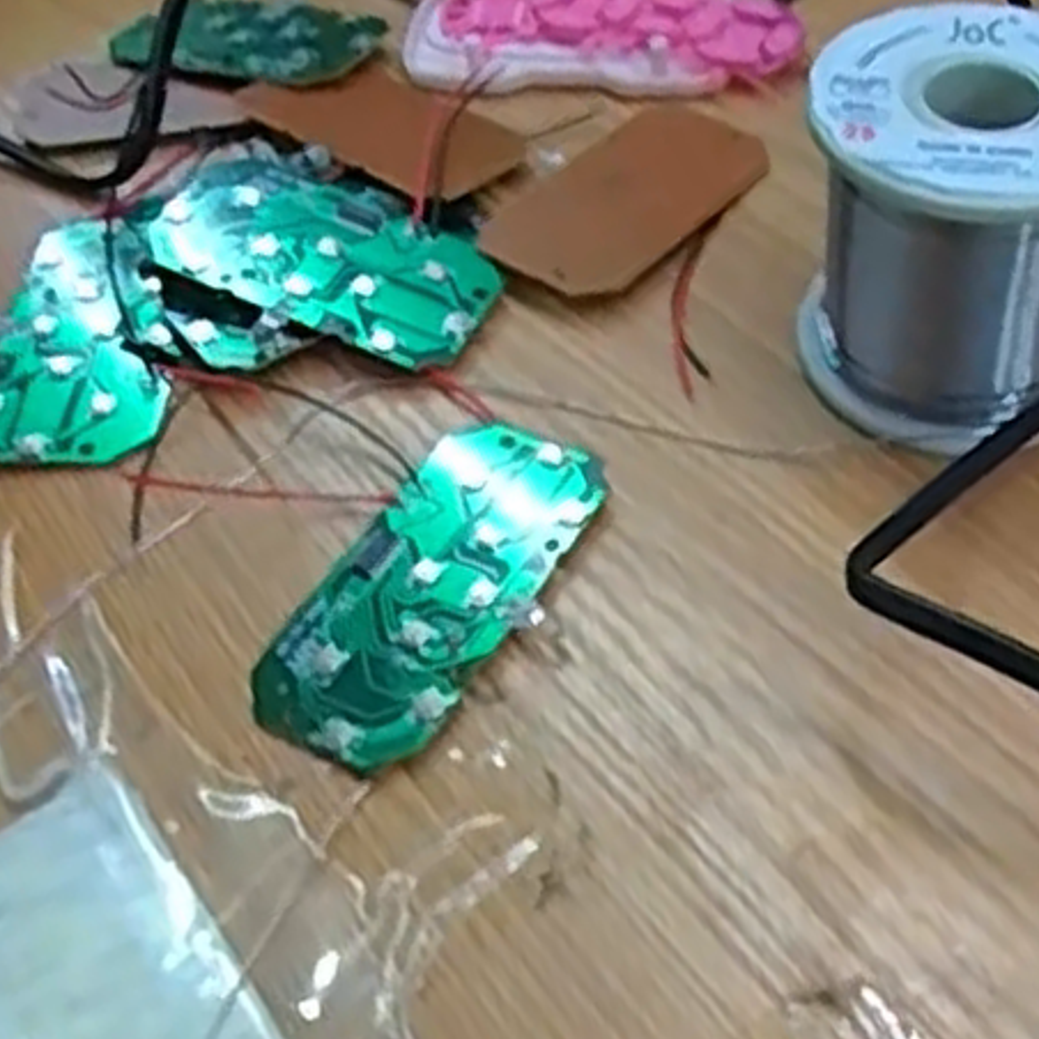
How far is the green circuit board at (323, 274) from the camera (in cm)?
33.2
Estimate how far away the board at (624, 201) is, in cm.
35.3
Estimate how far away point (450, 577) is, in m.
0.273
